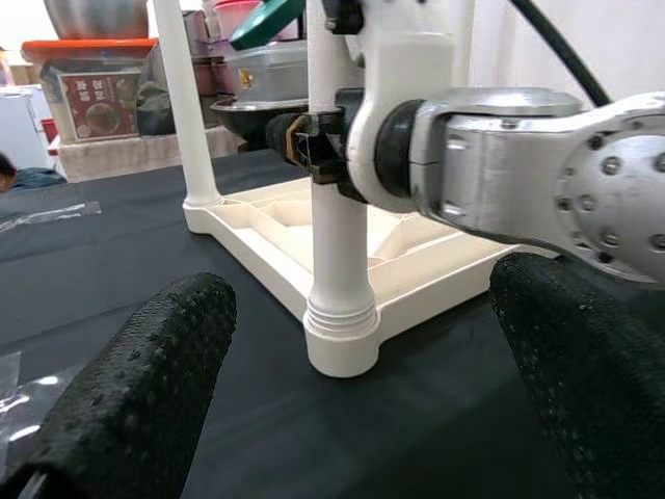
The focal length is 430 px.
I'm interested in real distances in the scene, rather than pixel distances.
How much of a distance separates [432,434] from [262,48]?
38.76 inches

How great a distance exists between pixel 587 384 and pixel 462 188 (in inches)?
3.99

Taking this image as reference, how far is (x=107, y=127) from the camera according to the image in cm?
118.0

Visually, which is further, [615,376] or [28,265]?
[28,265]

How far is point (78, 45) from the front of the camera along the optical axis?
3.505ft

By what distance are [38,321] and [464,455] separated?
35.9 centimetres

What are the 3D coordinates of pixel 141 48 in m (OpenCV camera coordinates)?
(-0.519, -0.533, 1.132)

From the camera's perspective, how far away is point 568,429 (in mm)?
72

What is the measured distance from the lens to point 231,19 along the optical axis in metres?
1.16

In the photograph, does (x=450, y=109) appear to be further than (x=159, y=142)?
No

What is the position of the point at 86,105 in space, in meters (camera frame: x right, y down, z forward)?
(-0.670, -0.382, 1.137)

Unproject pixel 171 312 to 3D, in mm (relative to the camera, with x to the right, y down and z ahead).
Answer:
(-29, 12, 75)

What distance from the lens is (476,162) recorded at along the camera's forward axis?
151 mm

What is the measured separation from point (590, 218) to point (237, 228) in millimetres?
394

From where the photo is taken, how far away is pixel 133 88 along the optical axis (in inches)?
45.82

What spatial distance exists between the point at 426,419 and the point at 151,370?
0.707 ft

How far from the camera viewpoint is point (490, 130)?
5.66 inches

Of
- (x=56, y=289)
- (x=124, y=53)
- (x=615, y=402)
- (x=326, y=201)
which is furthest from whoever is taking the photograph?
(x=124, y=53)

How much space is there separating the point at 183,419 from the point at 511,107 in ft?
0.45

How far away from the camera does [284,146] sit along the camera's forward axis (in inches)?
9.75

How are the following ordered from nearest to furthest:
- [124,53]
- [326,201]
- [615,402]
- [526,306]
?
1. [615,402]
2. [526,306]
3. [326,201]
4. [124,53]

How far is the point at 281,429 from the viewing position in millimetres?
246

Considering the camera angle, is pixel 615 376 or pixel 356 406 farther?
pixel 356 406
